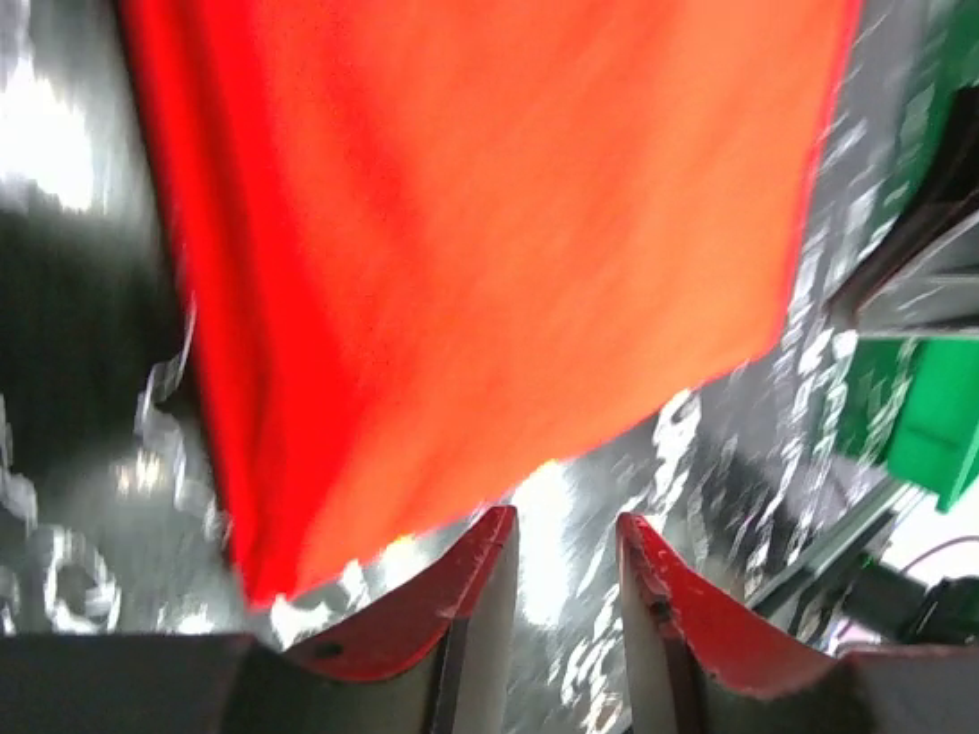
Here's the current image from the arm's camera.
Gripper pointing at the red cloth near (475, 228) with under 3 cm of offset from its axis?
No.
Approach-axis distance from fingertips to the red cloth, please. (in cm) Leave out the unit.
5.8
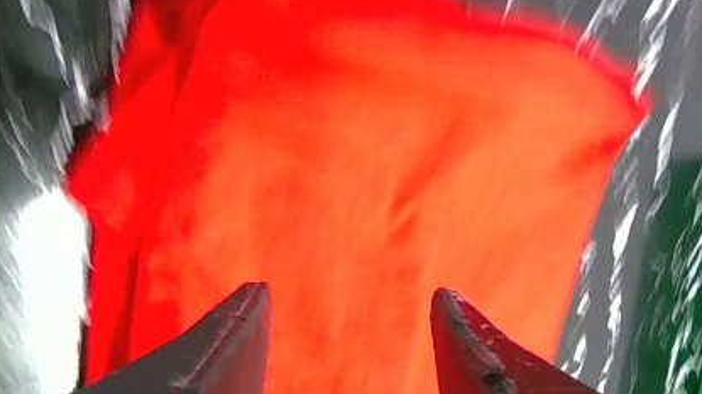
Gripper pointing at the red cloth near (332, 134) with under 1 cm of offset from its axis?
No.
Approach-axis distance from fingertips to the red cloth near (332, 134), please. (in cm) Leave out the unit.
8.3
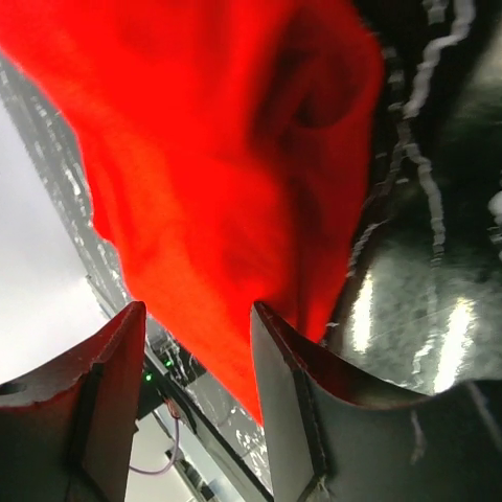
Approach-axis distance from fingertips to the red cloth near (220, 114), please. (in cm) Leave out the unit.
2.0
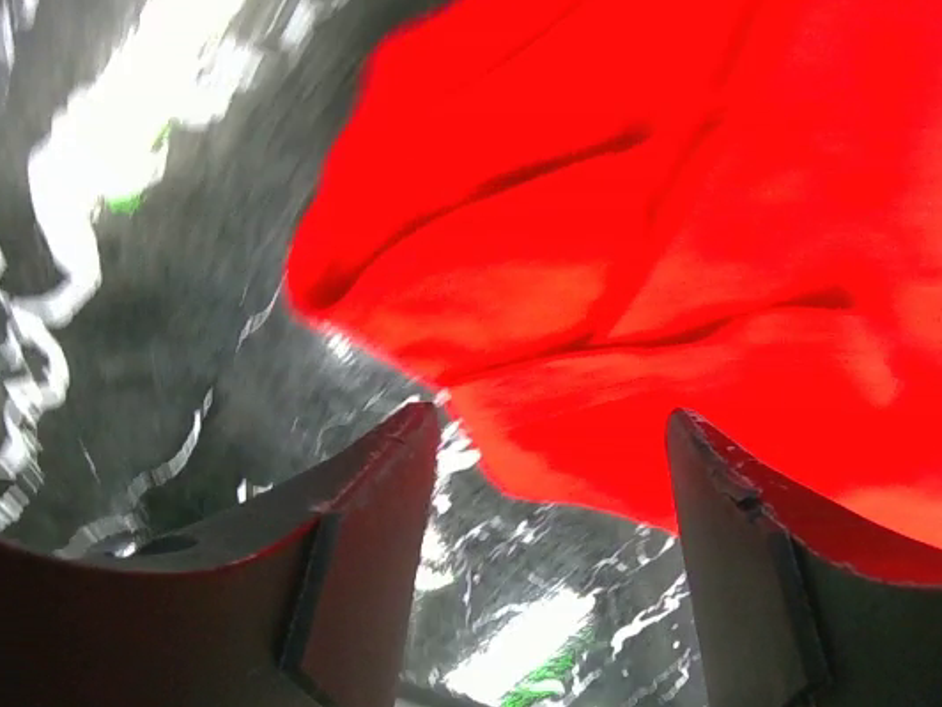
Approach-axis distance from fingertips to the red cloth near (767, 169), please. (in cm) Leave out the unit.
8.3
